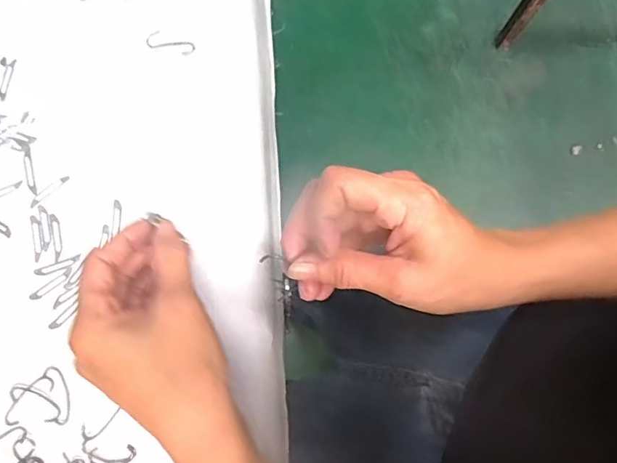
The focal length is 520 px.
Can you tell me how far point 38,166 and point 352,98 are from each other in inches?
35.20

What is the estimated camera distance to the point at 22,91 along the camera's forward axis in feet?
1.241

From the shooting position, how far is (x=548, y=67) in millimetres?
1281

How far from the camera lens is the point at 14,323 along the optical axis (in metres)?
0.345

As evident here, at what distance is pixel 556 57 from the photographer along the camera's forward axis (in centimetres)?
128.7

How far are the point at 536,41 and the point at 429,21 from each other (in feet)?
0.849

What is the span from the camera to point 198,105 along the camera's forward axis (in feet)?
1.280

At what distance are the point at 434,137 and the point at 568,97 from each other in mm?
360

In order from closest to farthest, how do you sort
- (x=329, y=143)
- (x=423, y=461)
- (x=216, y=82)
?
1. (x=423, y=461)
2. (x=216, y=82)
3. (x=329, y=143)

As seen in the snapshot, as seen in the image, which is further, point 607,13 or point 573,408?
point 607,13

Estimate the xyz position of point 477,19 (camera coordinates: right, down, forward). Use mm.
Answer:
(407, -509, 1299)

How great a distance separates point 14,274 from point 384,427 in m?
0.283

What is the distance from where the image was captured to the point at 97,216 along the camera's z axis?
0.361 m

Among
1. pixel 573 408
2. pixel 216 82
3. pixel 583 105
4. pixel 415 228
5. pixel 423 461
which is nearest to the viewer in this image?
pixel 415 228

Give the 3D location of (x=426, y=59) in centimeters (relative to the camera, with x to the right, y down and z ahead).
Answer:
(27.6, -40.3, 125.4)

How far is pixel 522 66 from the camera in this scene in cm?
127.7

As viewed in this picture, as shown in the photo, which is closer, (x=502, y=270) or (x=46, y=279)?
(x=502, y=270)

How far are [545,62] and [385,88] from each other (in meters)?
0.404

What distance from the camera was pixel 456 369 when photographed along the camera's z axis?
370 millimetres

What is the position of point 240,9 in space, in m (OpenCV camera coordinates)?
(-0.053, -0.174, 0.415)

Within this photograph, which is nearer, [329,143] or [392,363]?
[392,363]

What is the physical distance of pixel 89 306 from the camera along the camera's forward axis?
244 mm

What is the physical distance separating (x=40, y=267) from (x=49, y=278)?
0.036 feet
